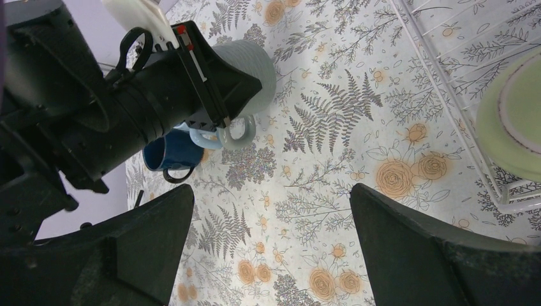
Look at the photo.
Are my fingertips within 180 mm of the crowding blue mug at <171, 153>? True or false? False
